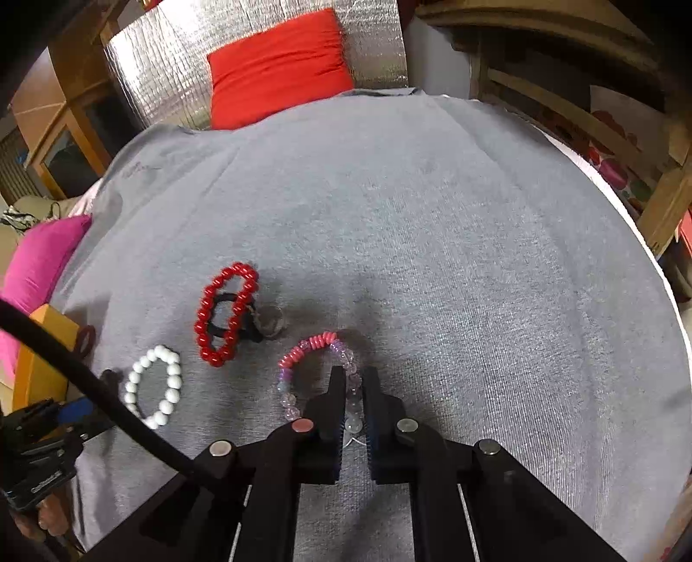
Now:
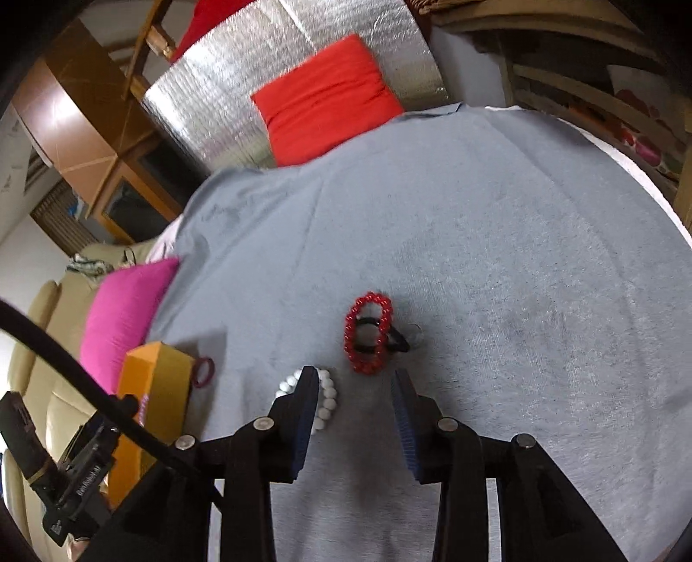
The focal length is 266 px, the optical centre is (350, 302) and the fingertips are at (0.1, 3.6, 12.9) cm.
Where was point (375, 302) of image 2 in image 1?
[241, 275]
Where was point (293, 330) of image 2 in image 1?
[156, 301]
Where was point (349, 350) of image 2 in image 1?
[200, 331]
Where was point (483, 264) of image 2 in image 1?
[387, 242]
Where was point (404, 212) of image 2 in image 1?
[307, 177]
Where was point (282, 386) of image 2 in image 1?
[135, 365]
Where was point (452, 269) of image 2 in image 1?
[345, 245]
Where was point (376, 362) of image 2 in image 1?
[225, 349]
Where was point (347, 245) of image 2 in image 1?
[234, 208]
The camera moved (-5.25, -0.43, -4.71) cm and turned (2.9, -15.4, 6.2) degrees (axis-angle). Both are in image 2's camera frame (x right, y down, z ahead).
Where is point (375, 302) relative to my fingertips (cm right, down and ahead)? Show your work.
In image 1: (241, 275)
Lens distortion: too large to triangulate
Depth ≈ 24.0 cm
Right of the camera = (x − centre x) × depth / focal length = (375 − 350) × 24.0 / 266 = 2.3 cm
Down from the camera = (y − centre y) × depth / focal length = (302 − 302) × 24.0 / 266 = 0.0 cm
Offset = (right, down, depth) − fingertips = (2.3, 0.0, 24.0) − (0.1, 3.6, 12.9) = (2.2, -3.6, 11.1) cm
Between the fingers? no
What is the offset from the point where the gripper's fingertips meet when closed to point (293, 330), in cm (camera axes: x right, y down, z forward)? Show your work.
In image 1: (156, 301)
Lens distortion: too large to triangulate
Depth ≈ 27.8 cm
Right of the camera = (x − centre x) × depth / focal length = (293 − 350) × 27.8 / 266 = -6.0 cm
Down from the camera = (y − centre y) × depth / focal length = (330 − 302) × 27.8 / 266 = 2.9 cm
Offset = (right, down, depth) − fingertips = (-6.0, 2.9, 27.8) − (0.1, 3.6, 12.9) = (-6.1, -0.7, 14.9) cm
Between the fingers? no
